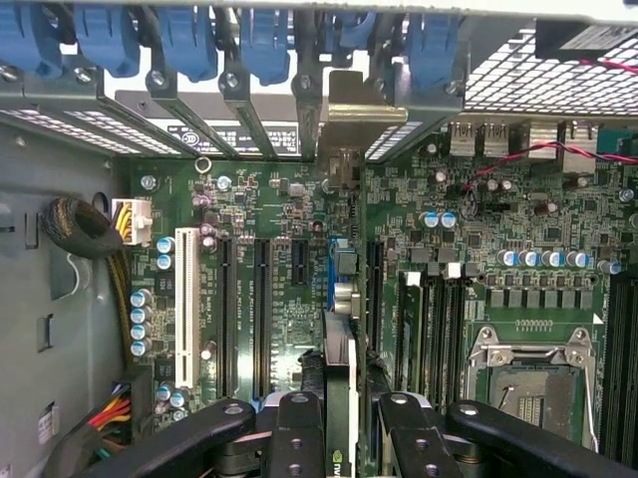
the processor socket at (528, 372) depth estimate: 225 mm
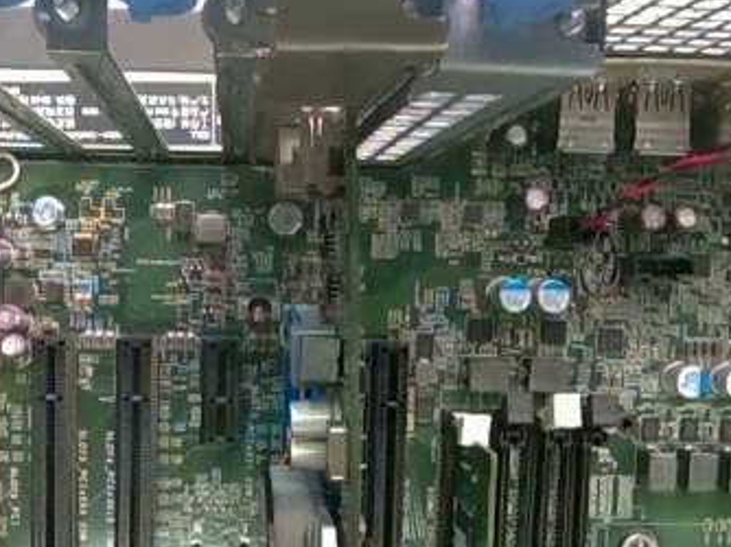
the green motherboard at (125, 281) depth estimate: 207 mm
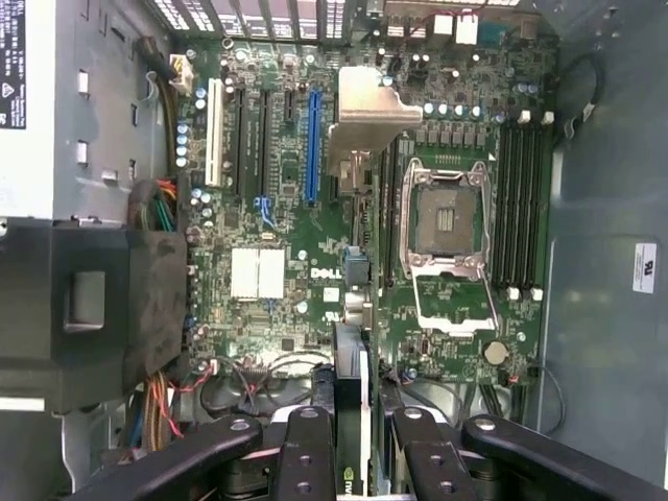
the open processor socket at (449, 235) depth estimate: 352 mm
